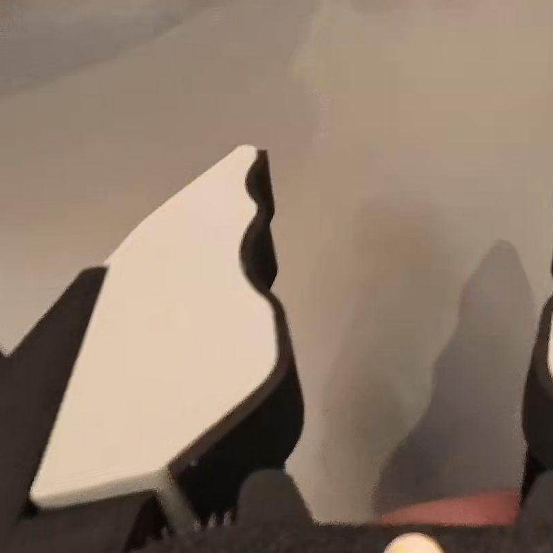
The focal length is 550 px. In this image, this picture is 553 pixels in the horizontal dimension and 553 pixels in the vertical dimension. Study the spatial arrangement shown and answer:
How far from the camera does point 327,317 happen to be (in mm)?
177

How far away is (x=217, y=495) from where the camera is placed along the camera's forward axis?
76mm

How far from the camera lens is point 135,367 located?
8.2 centimetres

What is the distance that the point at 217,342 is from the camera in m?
0.083

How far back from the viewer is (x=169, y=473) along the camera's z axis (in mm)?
70

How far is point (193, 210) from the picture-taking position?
0.108 m

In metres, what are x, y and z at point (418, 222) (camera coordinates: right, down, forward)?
(0.047, -0.019, 0.175)

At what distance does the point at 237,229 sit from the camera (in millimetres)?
101

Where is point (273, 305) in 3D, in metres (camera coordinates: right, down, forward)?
(0.001, 0.003, 0.086)

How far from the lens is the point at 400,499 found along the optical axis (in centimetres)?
15.6

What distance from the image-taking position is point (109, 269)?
0.098 meters
